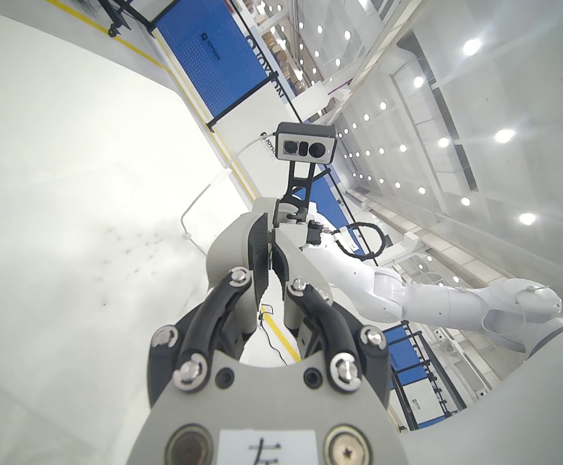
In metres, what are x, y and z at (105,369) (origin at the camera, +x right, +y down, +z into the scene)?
(-0.147, 0.120, 0.172)

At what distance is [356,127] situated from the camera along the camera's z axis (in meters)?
7.149

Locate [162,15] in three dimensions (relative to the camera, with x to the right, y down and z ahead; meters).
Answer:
(-1.464, -2.863, 2.515)

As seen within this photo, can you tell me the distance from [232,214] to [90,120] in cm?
35.8

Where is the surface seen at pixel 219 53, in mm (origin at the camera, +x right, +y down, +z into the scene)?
(-708, -2347, 2647)

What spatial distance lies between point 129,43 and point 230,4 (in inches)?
55.88

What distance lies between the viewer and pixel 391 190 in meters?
7.283

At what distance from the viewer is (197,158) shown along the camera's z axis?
1.741 feet

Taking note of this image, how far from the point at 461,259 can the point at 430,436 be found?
7.408m

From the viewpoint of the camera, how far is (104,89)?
32.5 cm

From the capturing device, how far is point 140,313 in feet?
0.735

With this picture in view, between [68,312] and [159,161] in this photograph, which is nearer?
[68,312]

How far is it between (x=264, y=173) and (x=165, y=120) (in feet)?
9.227

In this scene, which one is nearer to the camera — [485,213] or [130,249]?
[130,249]

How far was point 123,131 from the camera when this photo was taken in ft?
1.072

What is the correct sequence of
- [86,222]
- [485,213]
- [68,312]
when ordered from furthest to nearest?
[485,213] → [86,222] → [68,312]

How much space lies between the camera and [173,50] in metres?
2.679

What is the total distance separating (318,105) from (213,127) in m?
4.318

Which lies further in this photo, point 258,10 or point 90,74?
point 258,10

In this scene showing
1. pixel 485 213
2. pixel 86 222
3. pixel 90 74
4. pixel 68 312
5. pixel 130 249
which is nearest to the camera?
pixel 68 312

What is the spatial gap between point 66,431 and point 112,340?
2.85 inches

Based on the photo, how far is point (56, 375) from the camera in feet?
0.459

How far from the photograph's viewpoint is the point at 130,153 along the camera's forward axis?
1.047 feet
